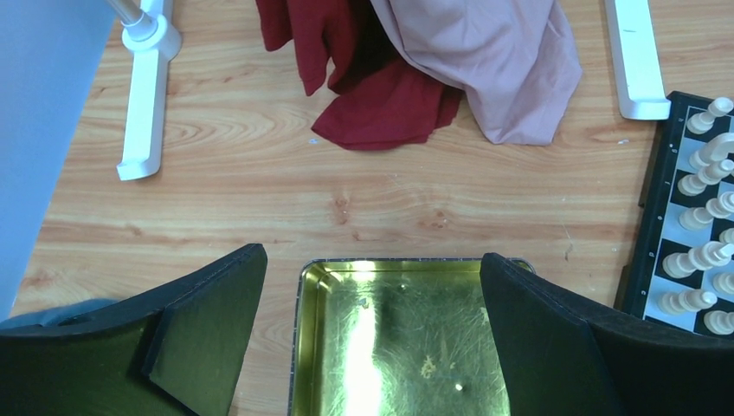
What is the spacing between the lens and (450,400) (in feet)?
0.925

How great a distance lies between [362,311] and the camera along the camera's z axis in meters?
0.312

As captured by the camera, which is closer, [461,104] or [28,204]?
[461,104]

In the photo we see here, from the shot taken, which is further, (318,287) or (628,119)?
(628,119)

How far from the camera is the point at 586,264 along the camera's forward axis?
30.6 cm

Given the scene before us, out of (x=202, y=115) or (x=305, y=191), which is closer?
(x=305, y=191)

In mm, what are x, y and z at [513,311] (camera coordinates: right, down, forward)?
(43, 30, 114)

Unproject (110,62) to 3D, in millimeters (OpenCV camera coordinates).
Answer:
(-321, -181, 450)

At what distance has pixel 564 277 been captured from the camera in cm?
30.5

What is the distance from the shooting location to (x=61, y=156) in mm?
429

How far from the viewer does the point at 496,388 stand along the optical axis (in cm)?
28.1

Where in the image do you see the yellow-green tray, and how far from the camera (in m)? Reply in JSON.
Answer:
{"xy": [394, 342], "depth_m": 0.301}

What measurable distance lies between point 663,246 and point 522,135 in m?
0.141

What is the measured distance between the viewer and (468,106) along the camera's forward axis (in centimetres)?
36.7

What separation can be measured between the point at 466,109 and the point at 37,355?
36.5cm

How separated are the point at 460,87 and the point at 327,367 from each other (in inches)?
10.37

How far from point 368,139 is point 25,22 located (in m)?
0.401

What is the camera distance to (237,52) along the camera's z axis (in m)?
0.430
